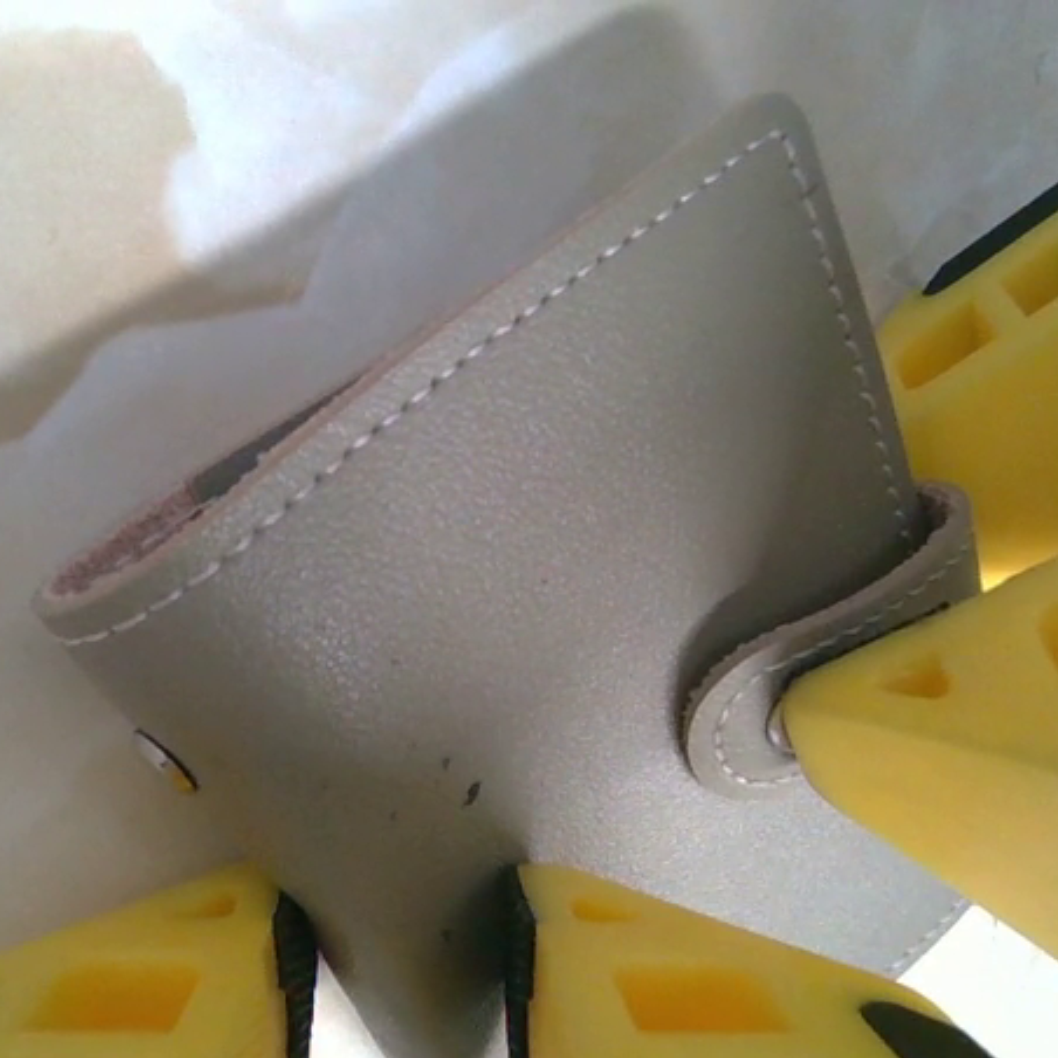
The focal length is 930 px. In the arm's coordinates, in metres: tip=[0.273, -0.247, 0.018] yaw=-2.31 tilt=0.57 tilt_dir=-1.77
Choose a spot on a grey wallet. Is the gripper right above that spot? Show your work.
Grey wallet: at (488, 619)
Going straight down, the gripper lands at: (409, 905)
Error right in the picture ≈ 0.002 m
Error up in the picture ≈ 0.032 m
Picture right, in the arm's axes = (cos(yaw), sin(yaw)) = (cos(-2.31), sin(-2.31)) = (-0.674, -0.739)
Picture up, in the arm's axes = (-sin(yaw), cos(yaw)) = (0.739, -0.674)
Move = error right × picture right + error up × picture up = 0.002 × (-0.674, -0.739) + 0.032 × (0.739, -0.674) = (0.022, -0.023) m
Goal = tip + move = (0.273, -0.247) + (0.022, -0.023) = (0.295, -0.270) m
Length of the move = √(0.022² + (-0.023)²) = 0.032 m
Lined up (within 0.02 m)? 0.032 ≥ 0.02, so no
